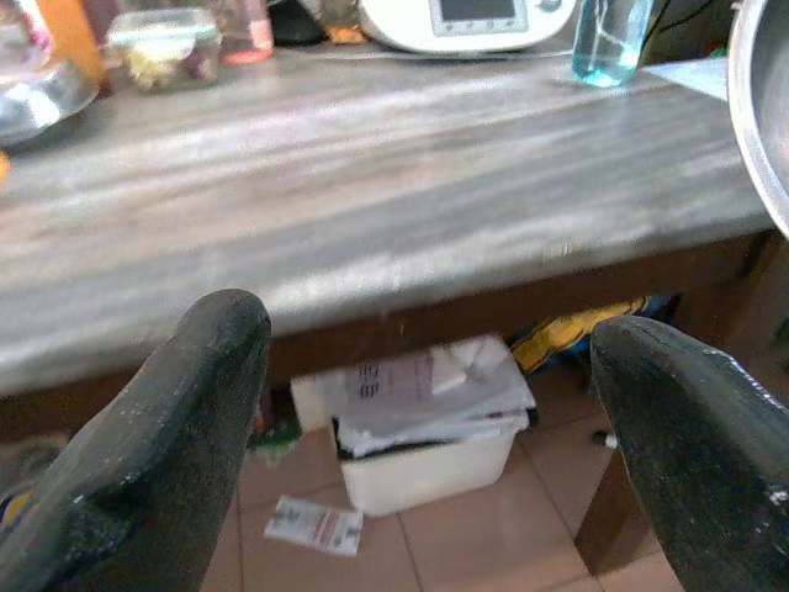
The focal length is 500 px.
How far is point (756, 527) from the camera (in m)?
0.060
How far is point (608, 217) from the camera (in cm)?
28.5
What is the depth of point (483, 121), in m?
0.408
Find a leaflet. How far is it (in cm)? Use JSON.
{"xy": [313, 526], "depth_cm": 84.8}
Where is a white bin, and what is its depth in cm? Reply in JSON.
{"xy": [427, 432], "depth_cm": 73.2}
